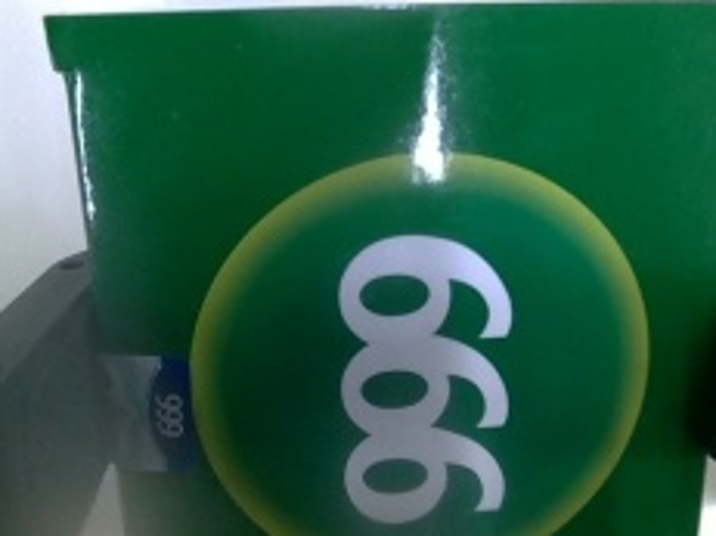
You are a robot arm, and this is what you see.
The range from the camera to the green box at 413,333 is 7.8 cm.
Point 283,391 appears at a camera distance of 8.0 cm.
Between point 283,391 and the green box at 413,333, the distance is 1.7 cm.
Point 695,162 has a depth from the camera of 7.4 cm.
As the crow flies, point 336,354 to point 122,60 is 4.0 cm.
Point 336,354 sits 7.8 cm from the camera.
The distance between the lens and point 469,75 is 7.0 cm.
